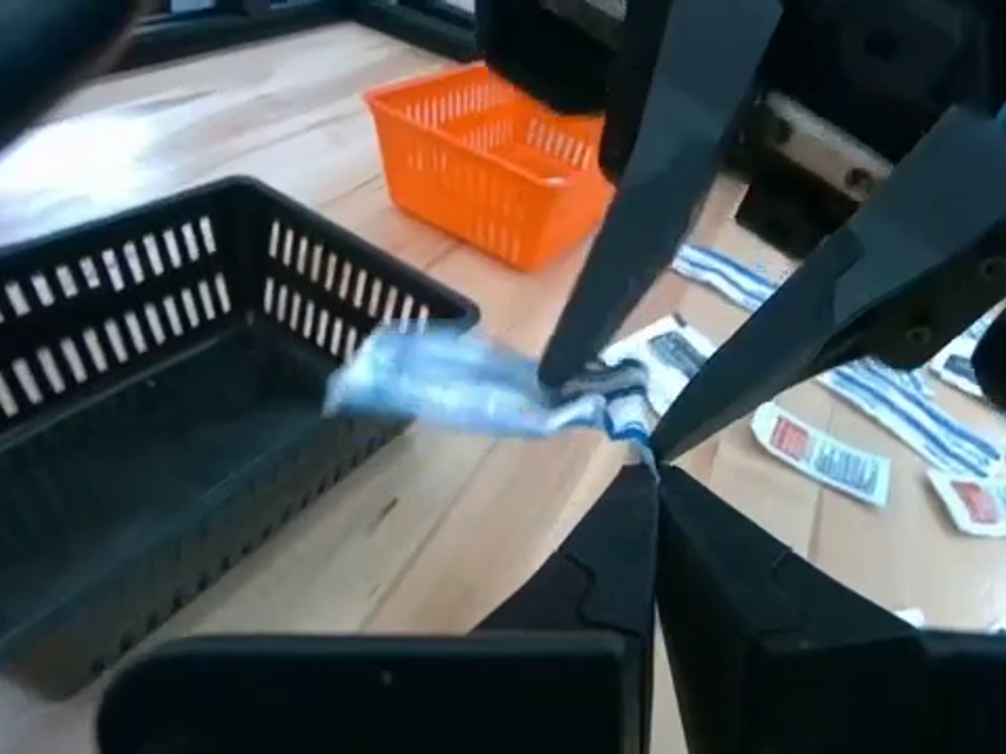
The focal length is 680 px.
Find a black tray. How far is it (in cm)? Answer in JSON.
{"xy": [135, 342], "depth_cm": 23.9}
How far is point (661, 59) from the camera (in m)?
0.120
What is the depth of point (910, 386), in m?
0.358
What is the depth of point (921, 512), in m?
0.291
